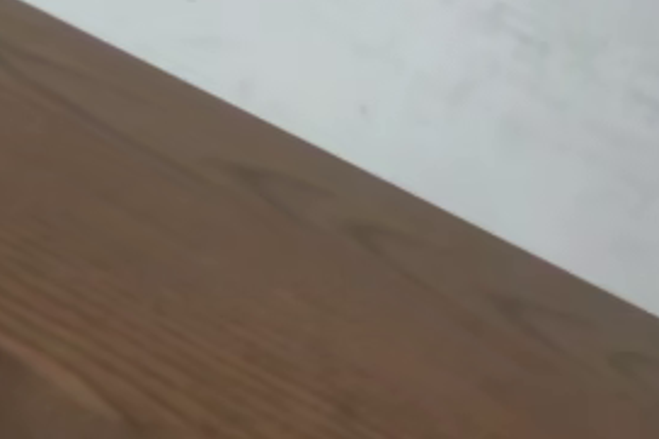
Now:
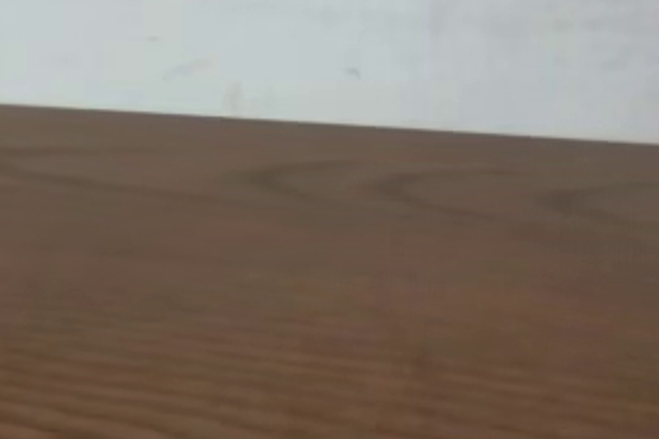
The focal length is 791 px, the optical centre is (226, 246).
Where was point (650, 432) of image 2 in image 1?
out of view
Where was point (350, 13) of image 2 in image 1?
[384, 56]
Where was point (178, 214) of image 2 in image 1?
[159, 177]
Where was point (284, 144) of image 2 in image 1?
[276, 151]
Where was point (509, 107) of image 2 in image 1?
[488, 202]
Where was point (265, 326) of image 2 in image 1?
[211, 317]
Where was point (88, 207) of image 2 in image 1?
[75, 135]
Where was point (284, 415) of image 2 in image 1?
[206, 410]
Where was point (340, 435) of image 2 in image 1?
out of view
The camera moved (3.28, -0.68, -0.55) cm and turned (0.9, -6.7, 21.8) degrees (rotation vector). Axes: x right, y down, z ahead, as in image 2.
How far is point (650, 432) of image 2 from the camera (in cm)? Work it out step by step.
Match in image 1: out of view, so can't triangulate
Estimated depth: about 33.9 cm
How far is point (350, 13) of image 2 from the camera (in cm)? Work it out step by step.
Match in image 1: (384, 56)
Lens distortion: small
Corrected for the turn = (384, 56) rotated by (-0.9, 6.7, -21.8) degrees = (397, 1)
Shift in x = 397 - 350 = 47 px
Pixels from centre = 397 - 226 = 171 px
Depth = (focal length * move right - pixels from centre * move ahead) / shift = (791 * 3.28 - 171 * (-0.55)) / 47 = (2594.48 - (-94.05)) / 47 = 2688.53 / 47 = 57.2 cm
